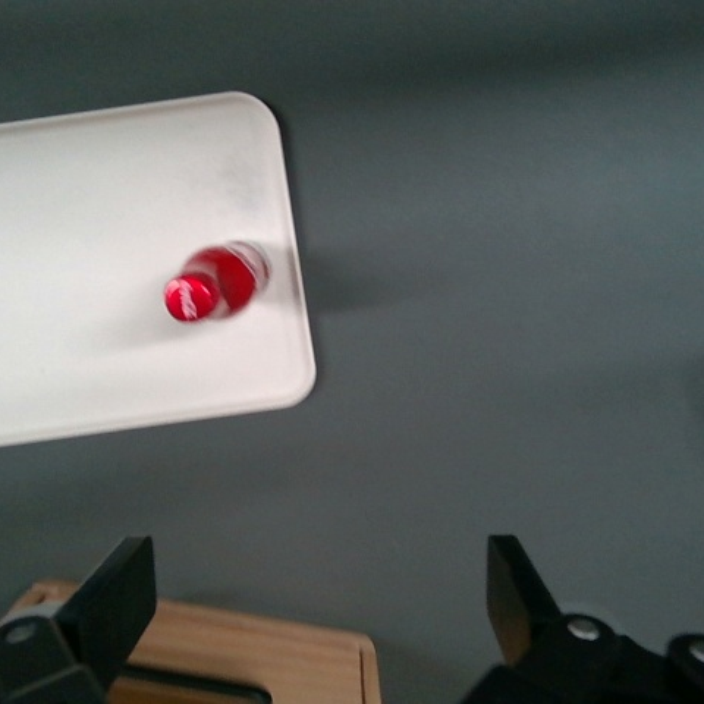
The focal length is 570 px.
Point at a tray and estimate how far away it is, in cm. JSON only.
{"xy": [22, 264], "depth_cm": 47.6}
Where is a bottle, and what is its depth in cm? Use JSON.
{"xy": [213, 283], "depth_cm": 32.4}
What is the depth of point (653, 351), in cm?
52.3
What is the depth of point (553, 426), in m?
0.535
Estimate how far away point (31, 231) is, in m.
0.470
